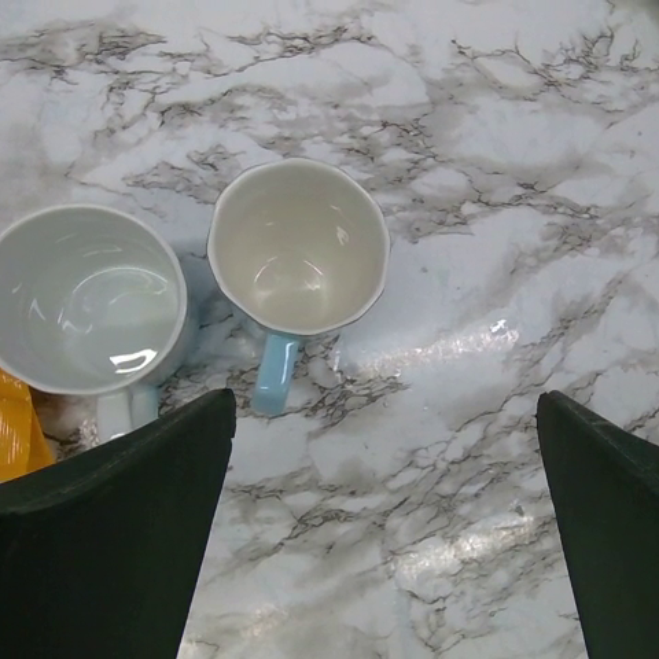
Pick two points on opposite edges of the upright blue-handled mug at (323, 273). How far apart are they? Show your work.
Real size: about 7.5 cm
Endpoints: (231, 301), (387, 255)
Size in pixels = sqrt((387 - 231)^2 + (301 - 255)^2) = 163 px
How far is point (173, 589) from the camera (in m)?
0.112
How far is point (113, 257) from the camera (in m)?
0.306
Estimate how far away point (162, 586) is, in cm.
10.7
